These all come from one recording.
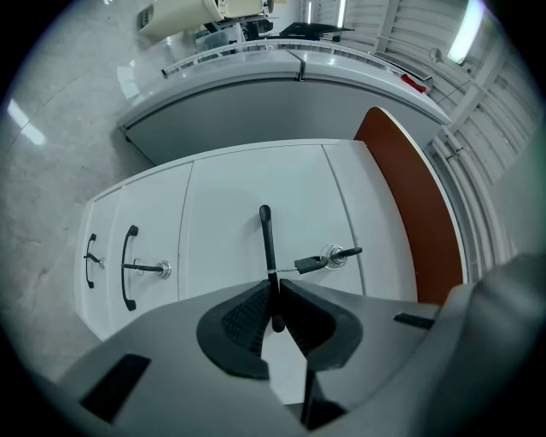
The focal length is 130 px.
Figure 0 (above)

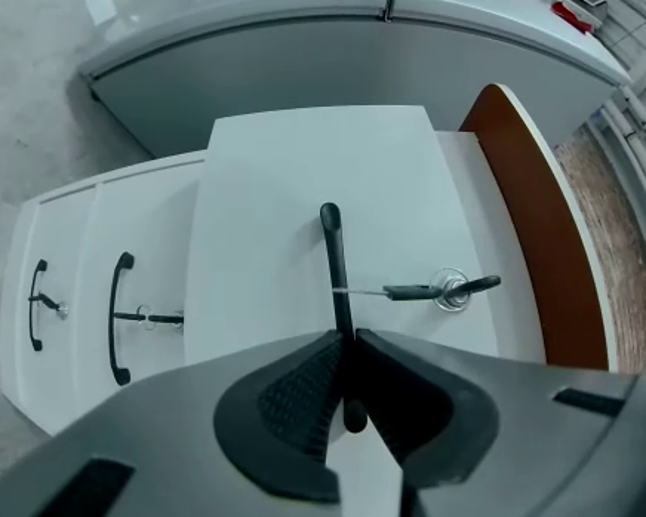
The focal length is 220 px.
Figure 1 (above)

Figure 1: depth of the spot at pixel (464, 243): 0.126m
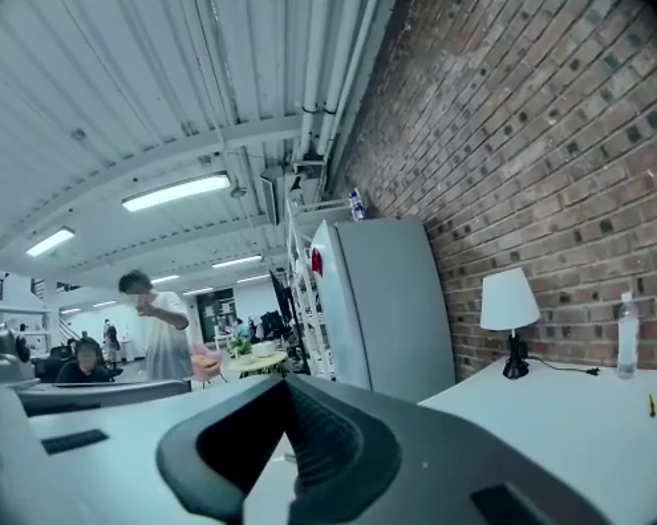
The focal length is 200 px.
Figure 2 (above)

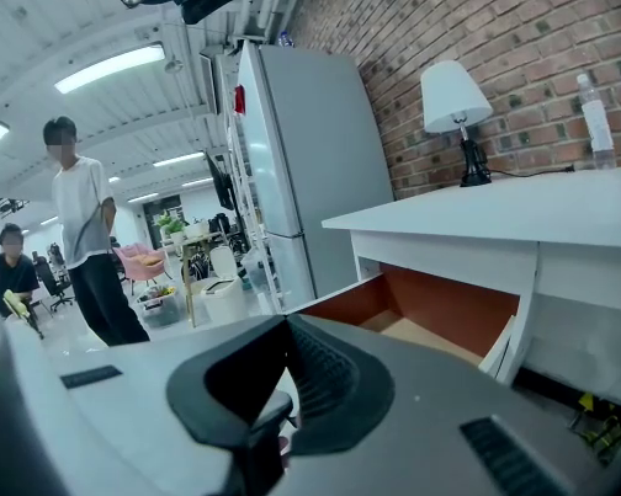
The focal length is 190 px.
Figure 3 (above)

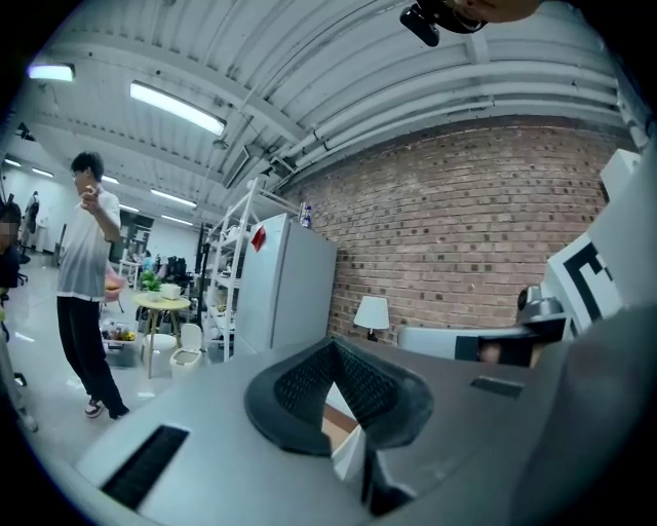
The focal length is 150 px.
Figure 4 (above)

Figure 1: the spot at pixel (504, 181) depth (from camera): 0.159m
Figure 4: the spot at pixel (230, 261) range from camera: 2.064m
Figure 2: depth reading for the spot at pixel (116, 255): 2.615m
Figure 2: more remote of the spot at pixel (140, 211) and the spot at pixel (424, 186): the spot at pixel (140, 211)
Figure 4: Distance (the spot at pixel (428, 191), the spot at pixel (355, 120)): 1.064m
